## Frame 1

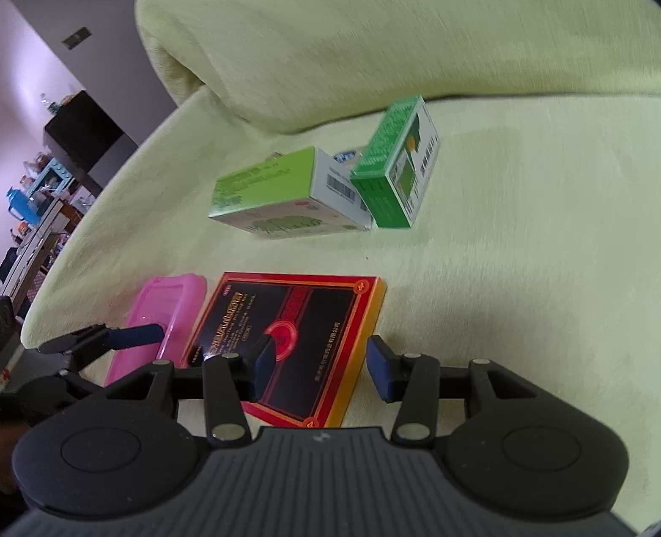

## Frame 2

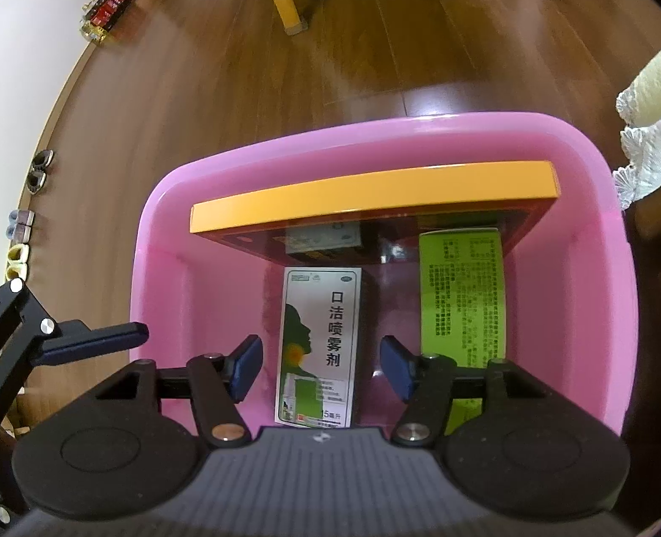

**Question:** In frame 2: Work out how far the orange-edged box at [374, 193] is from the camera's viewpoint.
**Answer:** 12.5cm

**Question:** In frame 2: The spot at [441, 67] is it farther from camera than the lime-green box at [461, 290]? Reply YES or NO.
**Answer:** YES

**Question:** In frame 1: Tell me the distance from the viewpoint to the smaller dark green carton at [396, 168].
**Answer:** 20.9cm

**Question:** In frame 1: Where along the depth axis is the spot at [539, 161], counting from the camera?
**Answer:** 20.3cm

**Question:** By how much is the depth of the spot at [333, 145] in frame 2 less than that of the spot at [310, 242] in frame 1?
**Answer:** 15.5cm

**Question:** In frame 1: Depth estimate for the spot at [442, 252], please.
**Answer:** 20.7cm

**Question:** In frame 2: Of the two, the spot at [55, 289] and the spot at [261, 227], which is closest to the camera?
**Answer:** the spot at [261, 227]

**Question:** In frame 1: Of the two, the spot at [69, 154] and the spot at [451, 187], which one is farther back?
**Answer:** the spot at [69, 154]

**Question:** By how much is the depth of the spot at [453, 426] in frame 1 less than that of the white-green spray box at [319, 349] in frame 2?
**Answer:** 8.2cm

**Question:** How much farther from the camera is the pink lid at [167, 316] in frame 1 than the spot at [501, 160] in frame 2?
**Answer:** 21.8cm

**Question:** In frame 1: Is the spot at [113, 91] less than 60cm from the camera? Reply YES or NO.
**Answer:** NO

